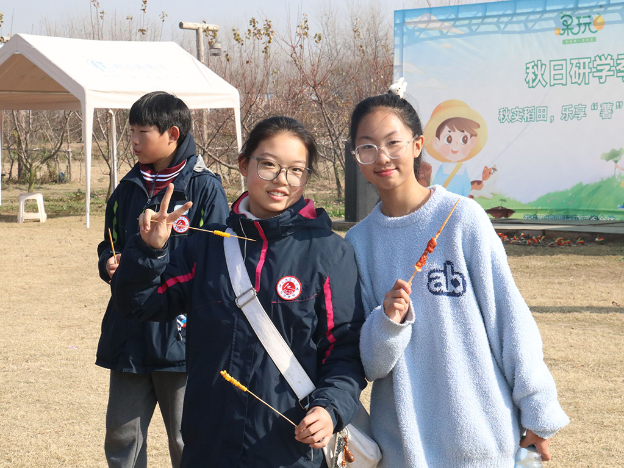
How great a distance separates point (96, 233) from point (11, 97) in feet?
11.6

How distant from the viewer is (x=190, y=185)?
7.99 feet

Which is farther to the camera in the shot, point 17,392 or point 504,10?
point 504,10

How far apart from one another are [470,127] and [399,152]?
356 inches

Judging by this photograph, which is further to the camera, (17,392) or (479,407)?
(17,392)

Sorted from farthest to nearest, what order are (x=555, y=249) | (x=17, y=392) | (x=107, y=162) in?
(x=107, y=162), (x=555, y=249), (x=17, y=392)

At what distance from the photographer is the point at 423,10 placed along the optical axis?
35.0ft

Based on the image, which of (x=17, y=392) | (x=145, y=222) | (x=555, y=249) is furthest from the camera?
(x=555, y=249)

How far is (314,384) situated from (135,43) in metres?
11.2

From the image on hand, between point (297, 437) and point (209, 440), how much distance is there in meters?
0.25

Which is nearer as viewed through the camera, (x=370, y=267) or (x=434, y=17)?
(x=370, y=267)

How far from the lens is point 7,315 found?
6.03m

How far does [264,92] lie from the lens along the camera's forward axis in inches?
678

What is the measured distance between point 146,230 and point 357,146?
1.89 ft

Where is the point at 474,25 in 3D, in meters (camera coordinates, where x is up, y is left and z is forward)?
(3.10, -2.41, 10.40)

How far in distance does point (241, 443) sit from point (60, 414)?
2.61 m

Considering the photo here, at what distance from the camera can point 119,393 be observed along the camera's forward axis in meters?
2.37

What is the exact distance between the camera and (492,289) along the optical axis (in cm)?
163

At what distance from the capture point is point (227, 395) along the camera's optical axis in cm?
163

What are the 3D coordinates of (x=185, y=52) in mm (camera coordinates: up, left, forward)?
(3161, 2207, 12107)

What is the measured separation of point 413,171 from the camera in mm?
1790

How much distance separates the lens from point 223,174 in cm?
1782

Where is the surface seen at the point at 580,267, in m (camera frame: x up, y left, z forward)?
(-0.38, -3.01, 7.85)
